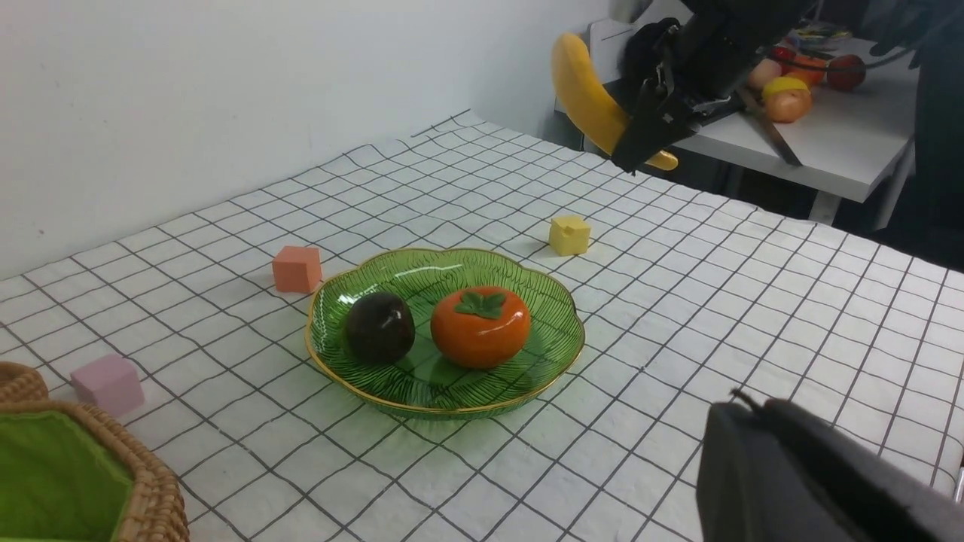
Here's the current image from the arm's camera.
Operator: Edge to edge, how wide is the round orange persimmon at pixel (480, 315)? Write numbers in words.
Robot: Three inches.
